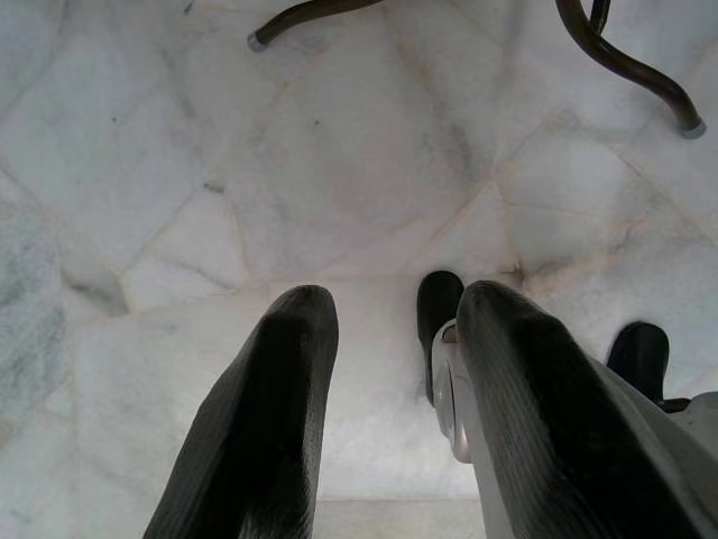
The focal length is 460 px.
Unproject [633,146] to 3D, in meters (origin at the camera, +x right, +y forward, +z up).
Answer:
(0.388, 0.637, 0.176)

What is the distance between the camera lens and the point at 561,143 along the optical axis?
644 millimetres

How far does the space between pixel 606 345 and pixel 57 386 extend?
82.8 cm

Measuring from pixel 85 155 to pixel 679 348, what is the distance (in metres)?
0.930

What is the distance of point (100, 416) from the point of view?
69.1 centimetres

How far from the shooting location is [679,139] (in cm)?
63.3

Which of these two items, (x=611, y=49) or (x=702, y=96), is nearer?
(x=611, y=49)

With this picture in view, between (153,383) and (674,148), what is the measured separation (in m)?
0.841

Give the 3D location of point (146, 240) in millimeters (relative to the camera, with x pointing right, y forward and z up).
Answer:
(-331, 686, 44)

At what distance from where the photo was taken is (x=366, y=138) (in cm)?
66.6

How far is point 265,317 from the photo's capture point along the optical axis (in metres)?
0.079

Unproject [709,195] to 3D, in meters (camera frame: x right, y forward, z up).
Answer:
(0.492, 0.630, 0.104)

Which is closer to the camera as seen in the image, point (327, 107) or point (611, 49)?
point (611, 49)

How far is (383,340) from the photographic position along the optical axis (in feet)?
2.149

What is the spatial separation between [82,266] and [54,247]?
0.056m

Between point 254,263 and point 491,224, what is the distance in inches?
13.94

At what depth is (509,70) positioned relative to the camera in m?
0.649

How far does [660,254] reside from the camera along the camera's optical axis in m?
0.633

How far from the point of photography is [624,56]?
505 millimetres

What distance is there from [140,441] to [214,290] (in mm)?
261
